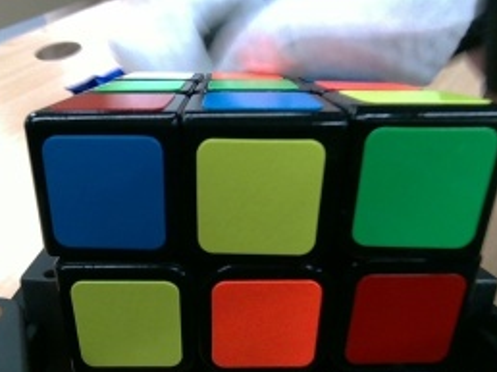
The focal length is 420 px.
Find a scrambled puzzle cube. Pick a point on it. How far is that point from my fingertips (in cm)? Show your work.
Where the fingertips would meet: at (229, 236), depth: about 11.2 cm
Scrambled puzzle cube: at (262, 278), depth: about 6.5 cm
Ahead = object depth - fingertip depth = 6.5 - 11.2 = -4.7 cm
Right of the fingertips: about 0.1 cm
Down from the fingertips: about 0.6 cm
Distance = sqrt(ahead^2 + right^2 + down^2) = sqrt((-4.7)^2 + 0.1^2 + 0.6^2) = 4.7 cm
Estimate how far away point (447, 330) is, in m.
0.068
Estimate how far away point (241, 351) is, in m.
0.070
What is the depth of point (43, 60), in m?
0.425
